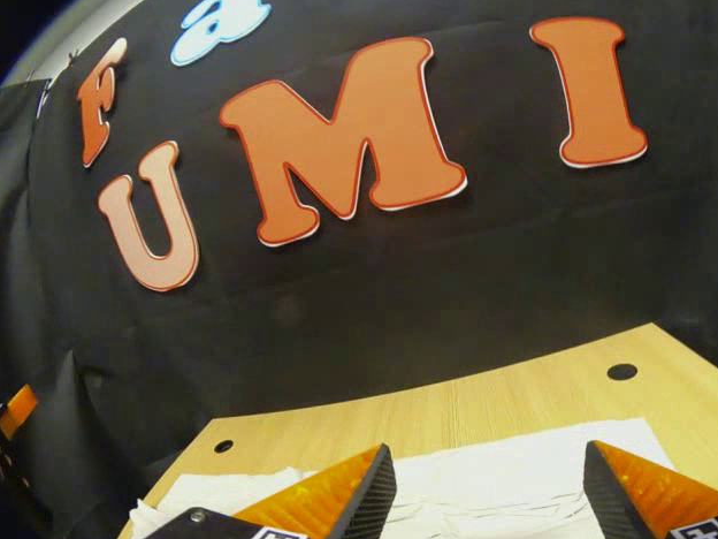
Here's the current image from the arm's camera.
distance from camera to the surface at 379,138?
54.3 cm
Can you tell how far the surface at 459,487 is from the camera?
37.7 cm
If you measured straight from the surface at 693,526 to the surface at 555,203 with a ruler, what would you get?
59.5 cm
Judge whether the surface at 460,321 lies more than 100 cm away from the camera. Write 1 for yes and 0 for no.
0
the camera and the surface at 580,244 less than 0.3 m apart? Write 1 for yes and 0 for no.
0
